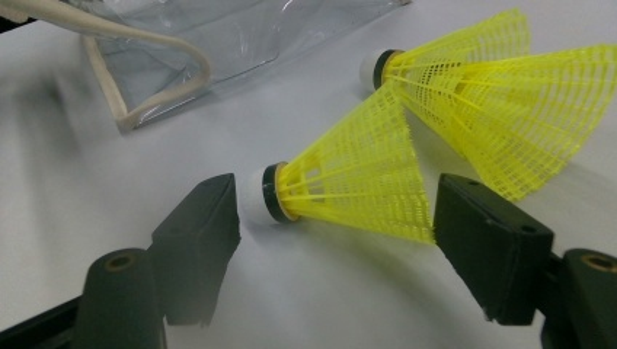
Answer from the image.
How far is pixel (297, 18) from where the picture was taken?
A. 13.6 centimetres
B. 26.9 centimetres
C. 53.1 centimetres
B. 26.9 centimetres
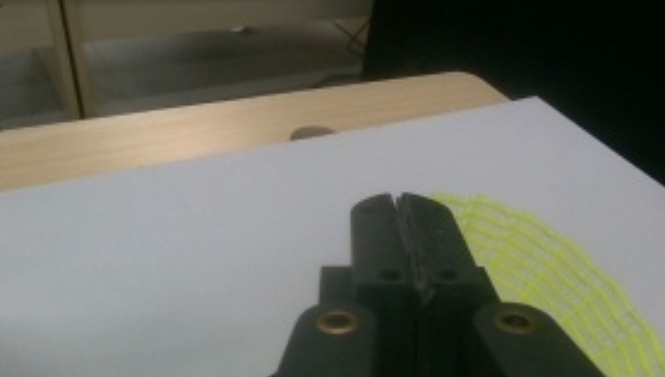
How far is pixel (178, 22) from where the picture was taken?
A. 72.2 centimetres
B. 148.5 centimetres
B. 148.5 centimetres
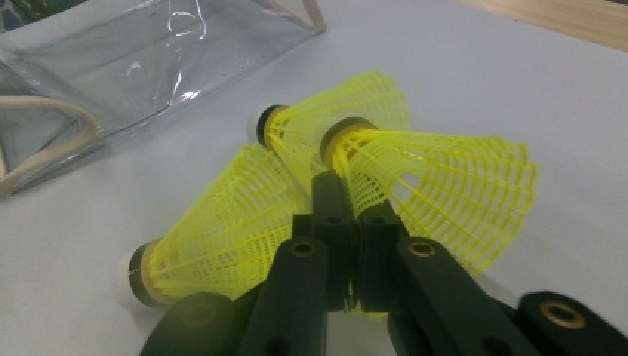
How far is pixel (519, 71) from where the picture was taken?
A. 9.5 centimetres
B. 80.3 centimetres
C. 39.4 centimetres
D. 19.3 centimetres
D. 19.3 centimetres
